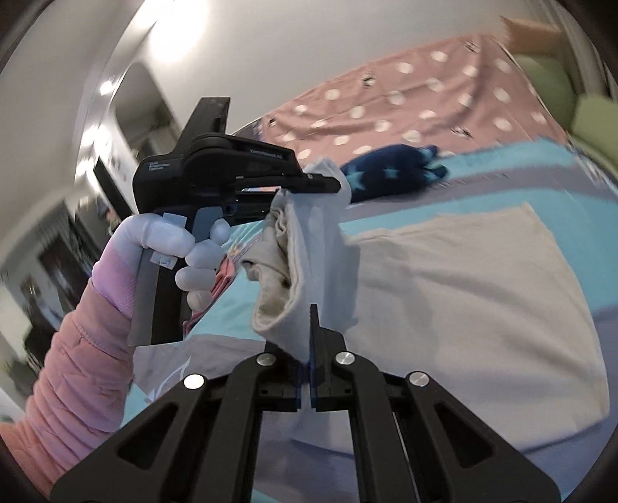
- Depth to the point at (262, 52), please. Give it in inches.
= 41.7
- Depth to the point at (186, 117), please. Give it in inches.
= 62.6
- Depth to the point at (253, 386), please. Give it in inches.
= 2.6
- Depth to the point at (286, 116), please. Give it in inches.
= 46.7
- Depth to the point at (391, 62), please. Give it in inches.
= 31.8
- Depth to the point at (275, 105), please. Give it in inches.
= 49.4
